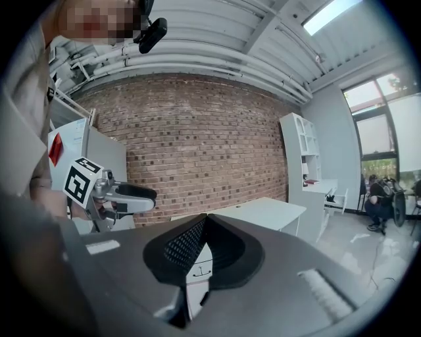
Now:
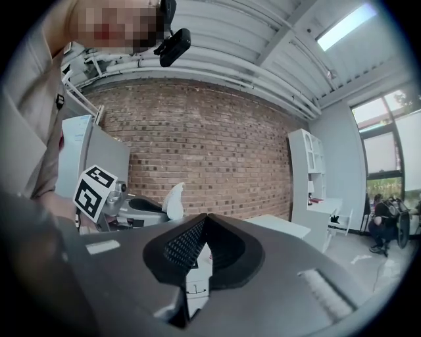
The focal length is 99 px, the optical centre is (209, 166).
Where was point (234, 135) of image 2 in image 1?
[226, 124]
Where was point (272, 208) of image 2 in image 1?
[268, 191]
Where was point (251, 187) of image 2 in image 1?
[246, 172]
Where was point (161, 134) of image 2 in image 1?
[154, 129]
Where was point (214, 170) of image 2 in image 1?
[209, 158]
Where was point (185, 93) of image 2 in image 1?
[174, 87]
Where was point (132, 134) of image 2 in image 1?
[126, 132]
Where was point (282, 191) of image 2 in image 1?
[277, 174]
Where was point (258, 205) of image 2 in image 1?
[254, 189]
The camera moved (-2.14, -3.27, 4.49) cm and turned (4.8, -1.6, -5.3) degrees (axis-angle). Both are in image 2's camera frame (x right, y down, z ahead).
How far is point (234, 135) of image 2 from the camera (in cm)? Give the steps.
Same point in image 1: (226, 124)
Lens distortion: small
With the camera's turn undone = (226, 124) rotated by (-4.8, 1.6, 5.3) degrees = (232, 135)
Disparity in x = 232 - 234 = -2 px, too small to triangulate
Depth by eye ≈ 111.7 cm
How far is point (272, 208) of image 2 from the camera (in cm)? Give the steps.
Same point in image 1: (268, 191)
Lens distortion: too large to triangulate
Depth by eye ≈ 114.6 cm
